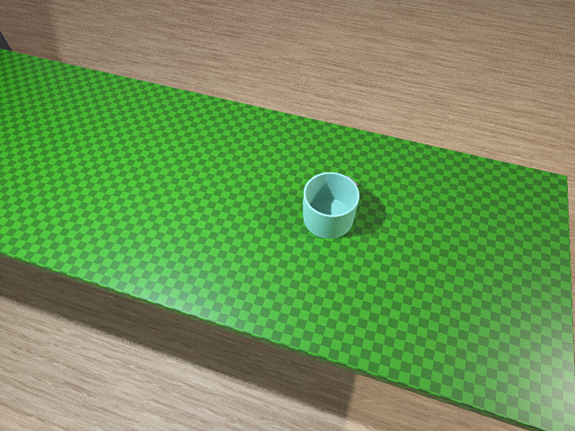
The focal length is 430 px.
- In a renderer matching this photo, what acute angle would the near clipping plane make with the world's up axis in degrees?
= 56
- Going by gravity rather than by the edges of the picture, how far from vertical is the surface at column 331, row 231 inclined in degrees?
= 2
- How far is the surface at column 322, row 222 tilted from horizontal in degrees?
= 89
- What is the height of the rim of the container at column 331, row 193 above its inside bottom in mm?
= 92
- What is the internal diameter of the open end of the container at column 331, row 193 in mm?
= 115
